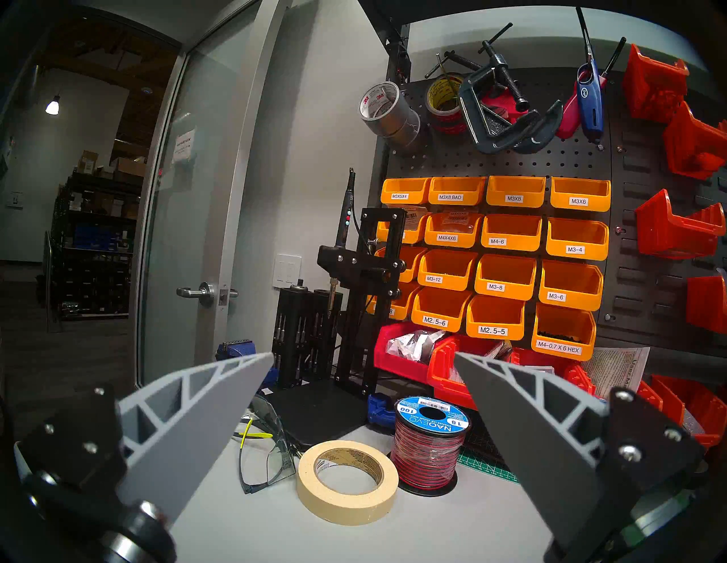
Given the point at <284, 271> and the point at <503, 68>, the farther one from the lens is the point at <284, 271>.
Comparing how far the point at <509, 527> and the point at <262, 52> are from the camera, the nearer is the point at <509, 527>.
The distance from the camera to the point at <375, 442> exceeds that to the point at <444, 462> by 0.10 meters.
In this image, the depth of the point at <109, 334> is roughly 2.39 meters.
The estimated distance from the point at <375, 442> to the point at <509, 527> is 0.21 meters.
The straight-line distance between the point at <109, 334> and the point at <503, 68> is 3.55 meters.
